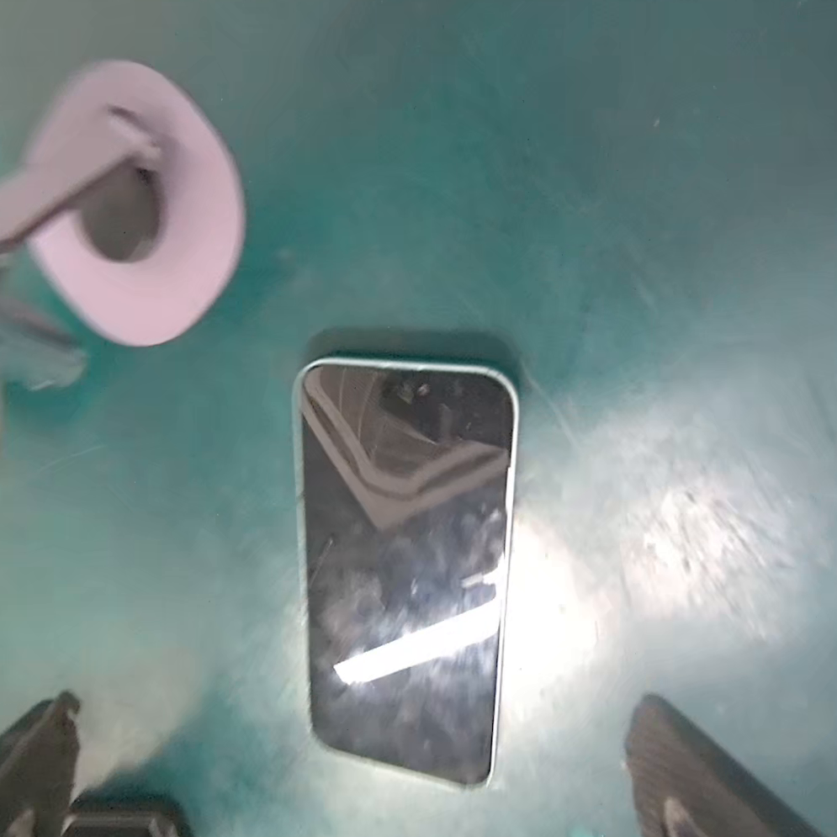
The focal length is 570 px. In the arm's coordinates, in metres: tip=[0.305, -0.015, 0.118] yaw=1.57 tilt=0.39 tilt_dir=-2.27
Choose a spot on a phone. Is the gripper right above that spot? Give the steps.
Phone: at (404, 431)
Where the gripper would land: (439, 506)
Gap right in the picture ≈ -0.012 m
Gap up in the picture ≈ 0.024 m
Picture right, in the arm's axes = (cos(yaw), sin(yaw)) = (cos(1.57), sin(1.57)) = (0.001, 1.000)
Picture up, in the arm's axes = (-sin(yaw), cos(yaw)) = (-1.000, 0.001)
Move = gap right × picture right + gap up × picture up = -0.012 × (0.001, 1.000) + 0.024 × (-1.000, 0.001) = (-0.024, -0.012) m
New position = tip + move = (0.305, -0.015) + (-0.024, -0.012) = (0.281, -0.027) m
Length of the move = √((-0.024)² + (-0.012)²) = 0.027 m
Lined up (within 0.02 m)? 0.027 ≥ 0.02, so no
